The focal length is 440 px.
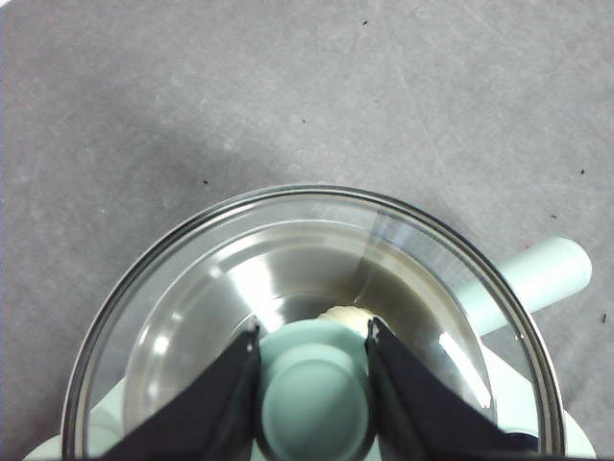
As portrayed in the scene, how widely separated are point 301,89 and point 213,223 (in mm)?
274

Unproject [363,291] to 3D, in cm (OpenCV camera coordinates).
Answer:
(2.3, 2.5, 17.7)

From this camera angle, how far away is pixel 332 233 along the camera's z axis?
0.558 feet

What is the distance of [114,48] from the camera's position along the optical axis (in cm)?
42.2

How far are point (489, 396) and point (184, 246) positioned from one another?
121 millimetres

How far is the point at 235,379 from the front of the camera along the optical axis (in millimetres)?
91

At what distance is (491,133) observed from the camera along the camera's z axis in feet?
1.27

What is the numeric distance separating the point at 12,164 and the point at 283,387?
0.39m

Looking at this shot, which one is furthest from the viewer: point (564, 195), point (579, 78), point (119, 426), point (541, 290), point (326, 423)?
point (579, 78)

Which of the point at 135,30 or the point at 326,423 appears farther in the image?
the point at 135,30

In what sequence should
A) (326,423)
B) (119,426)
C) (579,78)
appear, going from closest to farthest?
(326,423) < (119,426) < (579,78)

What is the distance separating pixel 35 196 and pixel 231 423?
0.36 meters

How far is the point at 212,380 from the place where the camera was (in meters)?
0.09

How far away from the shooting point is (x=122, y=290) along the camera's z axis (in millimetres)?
153

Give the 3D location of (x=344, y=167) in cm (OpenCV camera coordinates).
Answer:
(3.3, -5.4, 37.8)

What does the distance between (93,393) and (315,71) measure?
34.3 centimetres

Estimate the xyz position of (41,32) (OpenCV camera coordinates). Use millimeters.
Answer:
(-260, -194, 432)

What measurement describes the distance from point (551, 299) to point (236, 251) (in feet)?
0.55

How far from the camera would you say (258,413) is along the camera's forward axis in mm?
102

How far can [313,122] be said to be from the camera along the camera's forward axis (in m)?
0.39

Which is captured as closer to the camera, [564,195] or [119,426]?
[119,426]

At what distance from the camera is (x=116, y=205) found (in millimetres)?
368

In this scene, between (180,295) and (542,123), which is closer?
(180,295)
